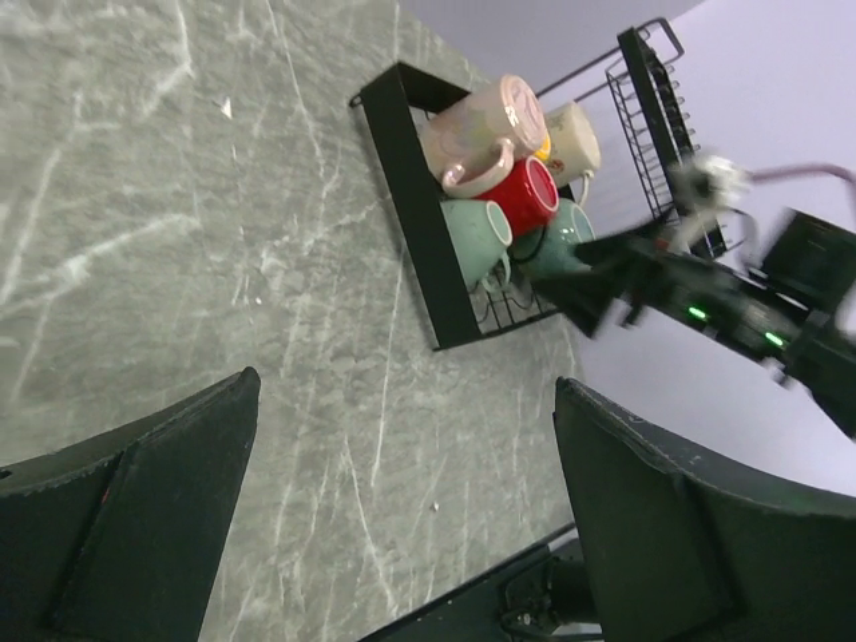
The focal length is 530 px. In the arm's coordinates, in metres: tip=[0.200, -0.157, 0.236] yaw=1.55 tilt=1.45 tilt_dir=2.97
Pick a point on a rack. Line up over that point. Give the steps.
Rack: pixel (412, 201)
Spot straight below the gripper: (90, 480)
Error right in the picture ≈ 0.184 m
Error up in the picture ≈ 0.287 m
Picture right, in the arm's axes = (cos(yaw), sin(yaw)) = (cos(1.55), sin(1.55)) = (0.021, 1.000)
Picture up, in the arm's axes = (-sin(yaw), cos(yaw)) = (-1.000, 0.021)
Move = error right × picture right + error up × picture up = 0.184 × (0.021, 1.000) + 0.287 × (-1.000, 0.021) = (-0.283, 0.190) m
Goal = tip + move = (0.200, -0.157) + (-0.283, 0.190) = (-0.083, 0.033) m
Length of the move = √((-0.283)² + 0.190²) = 0.341 m
Already lined up (within 0.02 m)? 0.341 ≥ 0.02, so no
